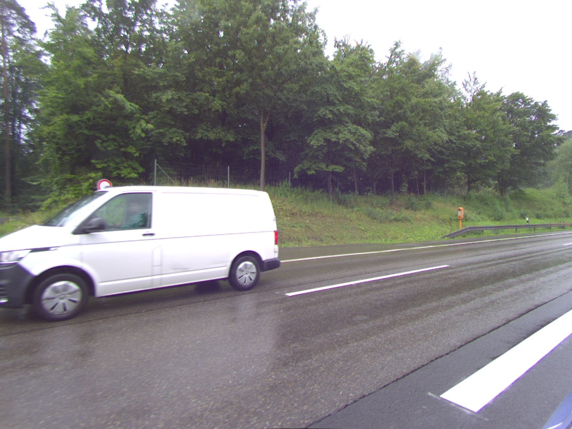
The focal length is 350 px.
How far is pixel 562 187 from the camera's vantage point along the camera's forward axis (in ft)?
180

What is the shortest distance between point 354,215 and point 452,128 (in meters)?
20.5

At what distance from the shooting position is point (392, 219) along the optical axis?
77.0ft

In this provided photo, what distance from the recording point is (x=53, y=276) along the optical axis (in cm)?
501

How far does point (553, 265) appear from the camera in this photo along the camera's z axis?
9689 mm

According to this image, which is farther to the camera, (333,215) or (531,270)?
(333,215)

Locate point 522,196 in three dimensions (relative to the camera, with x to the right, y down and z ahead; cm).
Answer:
(3335, -238, 4857)

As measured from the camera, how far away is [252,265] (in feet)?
23.0

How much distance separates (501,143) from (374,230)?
26.1 meters

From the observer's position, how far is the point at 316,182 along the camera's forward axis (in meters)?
38.5

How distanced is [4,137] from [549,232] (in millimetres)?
59175

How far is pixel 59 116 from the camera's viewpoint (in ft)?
56.7

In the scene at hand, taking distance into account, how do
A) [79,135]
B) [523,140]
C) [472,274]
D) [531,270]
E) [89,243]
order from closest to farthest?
[89,243] → [472,274] → [531,270] → [79,135] → [523,140]

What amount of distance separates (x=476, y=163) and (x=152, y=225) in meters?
37.3

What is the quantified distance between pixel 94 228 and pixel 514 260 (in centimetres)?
1167

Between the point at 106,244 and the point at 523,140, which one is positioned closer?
the point at 106,244

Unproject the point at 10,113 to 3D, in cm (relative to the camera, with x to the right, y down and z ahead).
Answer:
(-3845, -1354, 5127)

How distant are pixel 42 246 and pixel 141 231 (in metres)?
1.29

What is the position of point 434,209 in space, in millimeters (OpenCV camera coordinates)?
(12537, -375, 29346)

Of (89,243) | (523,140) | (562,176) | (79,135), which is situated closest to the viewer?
(89,243)

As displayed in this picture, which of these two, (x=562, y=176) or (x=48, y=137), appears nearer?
(x=48, y=137)

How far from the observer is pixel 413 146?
30.7 m

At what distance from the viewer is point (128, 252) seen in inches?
222
